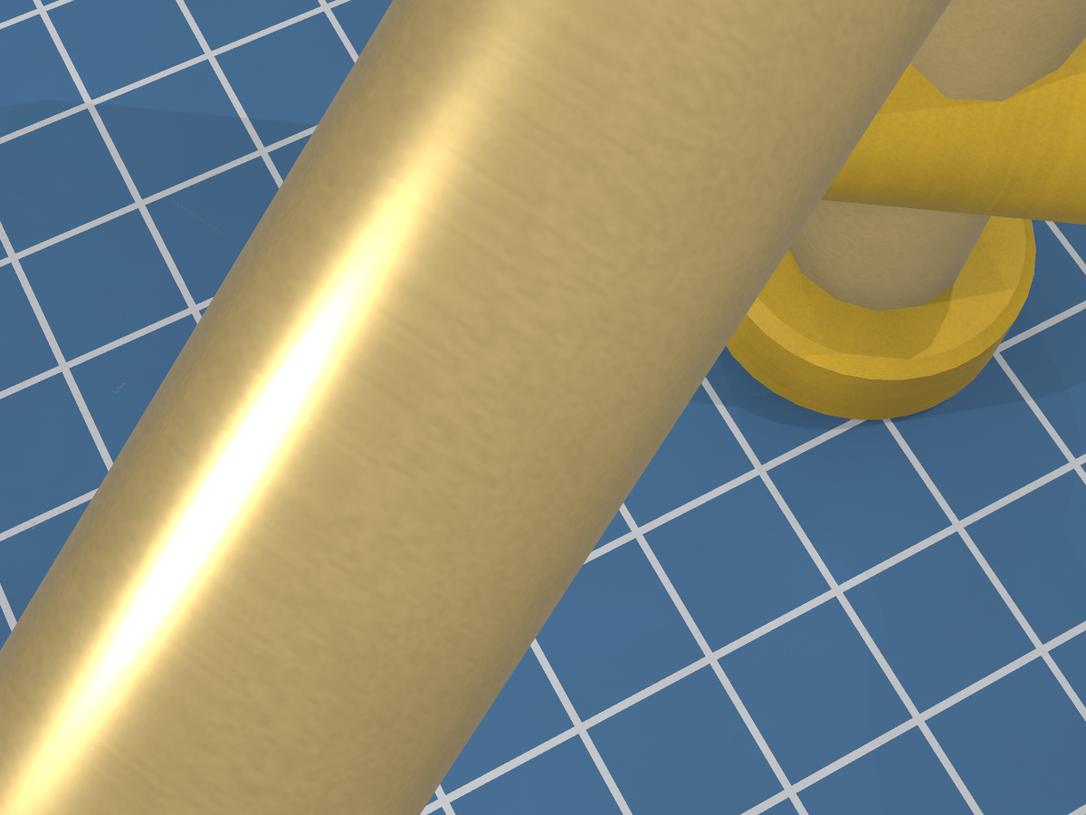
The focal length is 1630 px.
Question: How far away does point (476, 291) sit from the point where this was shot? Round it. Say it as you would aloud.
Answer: seven inches

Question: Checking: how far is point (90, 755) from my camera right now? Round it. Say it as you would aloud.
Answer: seven inches

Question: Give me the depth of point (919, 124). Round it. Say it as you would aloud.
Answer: fourteen inches

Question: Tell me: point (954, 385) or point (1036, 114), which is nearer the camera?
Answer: point (1036, 114)

